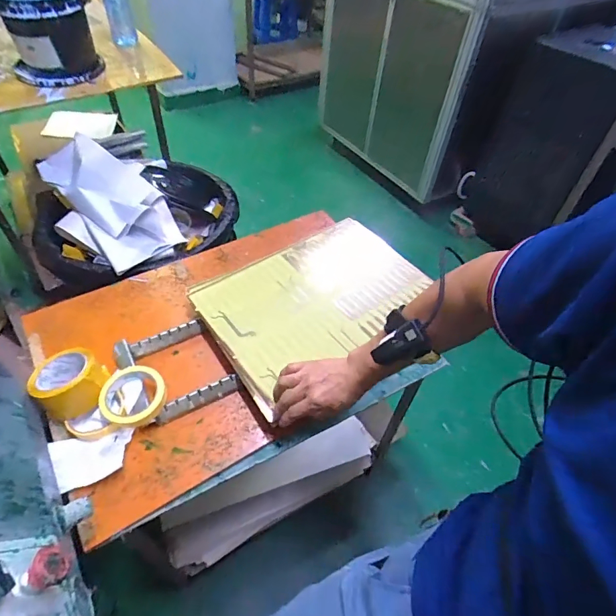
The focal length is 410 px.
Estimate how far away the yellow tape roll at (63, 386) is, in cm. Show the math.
Endpoints: (48, 416), (105, 366)
Actual size ≈ 12.2 cm
Size in the image = √((105 - 48)² + (416 - 366)²) = 76 px
Distance from the camera = focal length · actual size / size in the image = 410 · 12.2 / 76 = 65.8 cm
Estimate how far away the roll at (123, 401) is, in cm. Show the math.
Endpoints: (99, 396), (166, 396)
Actual size ≈ 10.8 cm
Size in the image = 166 - 99 = 67 px
Distance from the camera = focal length · actual size / size in the image = 410 · 10.8 / 67 = 66.1 cm
